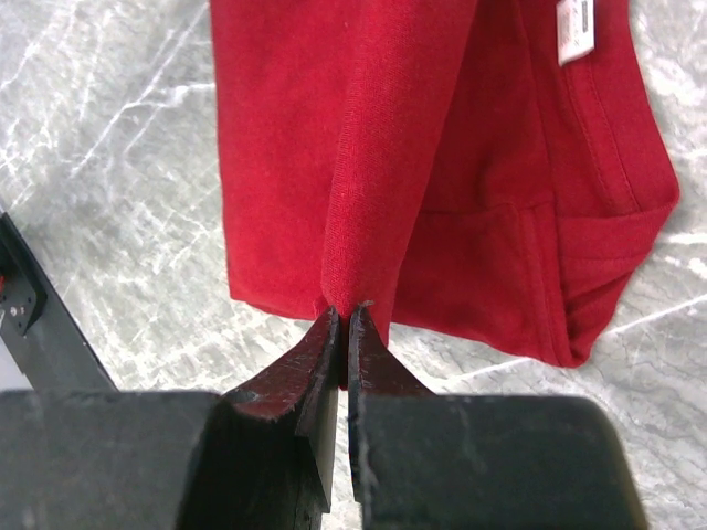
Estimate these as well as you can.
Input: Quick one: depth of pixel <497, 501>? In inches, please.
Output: In camera coordinates, pixel <497, 501> has a depth of 1.1 in.
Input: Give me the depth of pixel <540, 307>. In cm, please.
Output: From where the picture was taken, pixel <540, 307> is about 18.5 cm away.
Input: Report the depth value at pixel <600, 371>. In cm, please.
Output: The camera sees pixel <600, 371> at a depth of 20.1 cm.
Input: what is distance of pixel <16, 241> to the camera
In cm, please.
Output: Pixel <16, 241> sits 47.1 cm from the camera.
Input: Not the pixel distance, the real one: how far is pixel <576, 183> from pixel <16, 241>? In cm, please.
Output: Pixel <576, 183> and pixel <16, 241> sit about 55.1 cm from each other.
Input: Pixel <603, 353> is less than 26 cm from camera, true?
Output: yes
